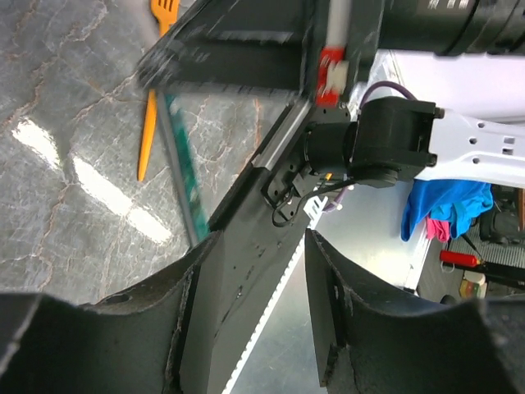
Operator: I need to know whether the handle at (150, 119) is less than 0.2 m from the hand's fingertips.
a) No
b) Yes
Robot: b)
